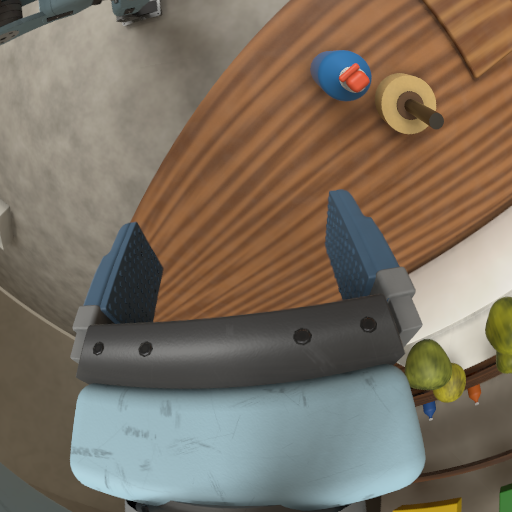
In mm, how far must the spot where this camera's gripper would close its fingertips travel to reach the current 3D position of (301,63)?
505

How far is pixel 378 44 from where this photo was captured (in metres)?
0.36

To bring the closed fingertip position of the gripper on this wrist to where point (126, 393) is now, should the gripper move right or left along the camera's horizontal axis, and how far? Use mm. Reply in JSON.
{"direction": "left", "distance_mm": 24}

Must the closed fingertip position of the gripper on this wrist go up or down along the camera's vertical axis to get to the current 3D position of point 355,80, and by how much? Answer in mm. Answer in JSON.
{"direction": "up", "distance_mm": 212}

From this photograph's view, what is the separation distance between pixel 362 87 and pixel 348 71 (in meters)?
0.03

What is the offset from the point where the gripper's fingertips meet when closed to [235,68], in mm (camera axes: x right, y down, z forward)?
(-34, -395, 319)

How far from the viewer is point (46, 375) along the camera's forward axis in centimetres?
352.5

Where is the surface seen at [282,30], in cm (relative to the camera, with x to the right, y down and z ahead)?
(5.4, -46.2, 37.8)

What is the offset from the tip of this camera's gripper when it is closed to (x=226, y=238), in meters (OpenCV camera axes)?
(-0.083, -0.044, 0.679)

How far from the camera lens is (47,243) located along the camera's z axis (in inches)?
83.70

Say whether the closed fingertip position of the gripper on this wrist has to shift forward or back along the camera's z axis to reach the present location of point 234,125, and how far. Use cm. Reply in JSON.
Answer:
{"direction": "forward", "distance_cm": 41.9}

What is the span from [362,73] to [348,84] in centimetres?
2.5

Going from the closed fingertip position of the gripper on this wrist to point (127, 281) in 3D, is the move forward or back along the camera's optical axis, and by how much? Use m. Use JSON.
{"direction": "back", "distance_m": 0.028}

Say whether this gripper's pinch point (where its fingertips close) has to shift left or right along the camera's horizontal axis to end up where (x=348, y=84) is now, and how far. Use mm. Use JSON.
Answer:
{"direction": "right", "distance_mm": 130}

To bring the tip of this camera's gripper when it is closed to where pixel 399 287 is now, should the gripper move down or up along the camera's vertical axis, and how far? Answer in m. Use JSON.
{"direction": "down", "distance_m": 0.022}

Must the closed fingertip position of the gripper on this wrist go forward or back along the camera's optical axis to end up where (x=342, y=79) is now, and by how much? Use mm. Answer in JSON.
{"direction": "forward", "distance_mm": 133}

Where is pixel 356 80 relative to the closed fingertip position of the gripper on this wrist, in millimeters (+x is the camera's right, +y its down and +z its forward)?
(138, -211, 124)

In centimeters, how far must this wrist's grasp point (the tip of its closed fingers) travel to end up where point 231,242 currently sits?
69.3

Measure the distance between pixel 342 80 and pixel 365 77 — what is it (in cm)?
3.1

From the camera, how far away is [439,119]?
31.9 cm
